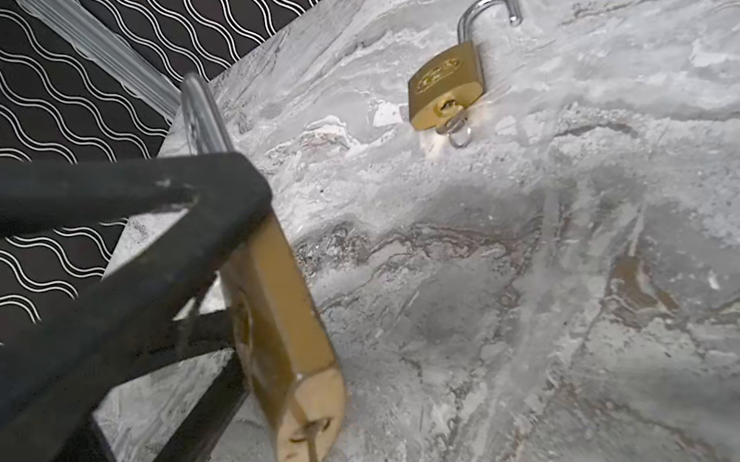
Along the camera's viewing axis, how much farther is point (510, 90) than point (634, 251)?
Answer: 9.6 cm
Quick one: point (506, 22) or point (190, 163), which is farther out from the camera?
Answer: point (506, 22)
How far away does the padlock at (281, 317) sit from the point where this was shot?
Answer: 9.5 cm
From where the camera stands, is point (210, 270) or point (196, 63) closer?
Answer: point (210, 270)
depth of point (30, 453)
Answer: 6.7 cm
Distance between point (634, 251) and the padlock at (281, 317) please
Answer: 16.7 cm
